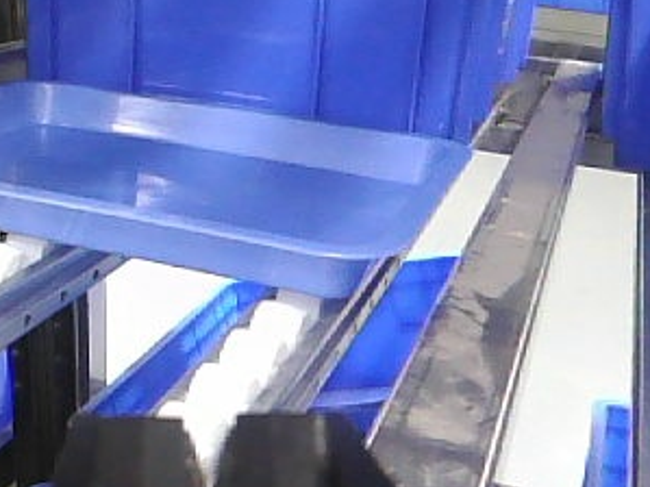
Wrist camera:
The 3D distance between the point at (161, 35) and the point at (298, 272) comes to 0.313 meters.
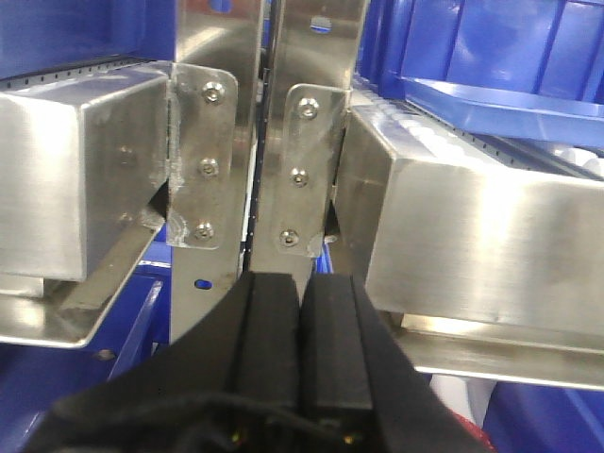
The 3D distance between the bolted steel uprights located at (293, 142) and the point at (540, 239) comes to 0.156 meters.
